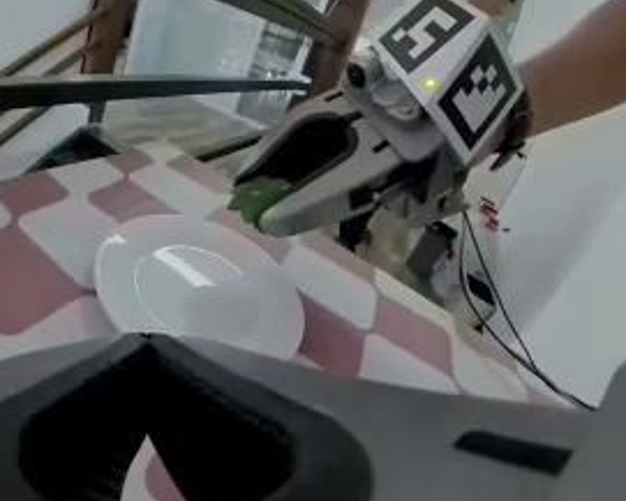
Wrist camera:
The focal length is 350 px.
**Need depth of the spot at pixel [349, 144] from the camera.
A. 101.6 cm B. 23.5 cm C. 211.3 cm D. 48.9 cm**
B.

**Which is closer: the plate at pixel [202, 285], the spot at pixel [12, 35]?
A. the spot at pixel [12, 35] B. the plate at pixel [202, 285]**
B.

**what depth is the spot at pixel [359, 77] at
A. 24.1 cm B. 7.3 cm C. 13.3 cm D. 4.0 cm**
A.

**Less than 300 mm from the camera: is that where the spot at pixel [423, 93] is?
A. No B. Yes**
B.

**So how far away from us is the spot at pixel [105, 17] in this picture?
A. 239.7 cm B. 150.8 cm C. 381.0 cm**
B.

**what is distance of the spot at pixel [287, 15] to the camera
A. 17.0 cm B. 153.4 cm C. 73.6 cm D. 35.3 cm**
C.

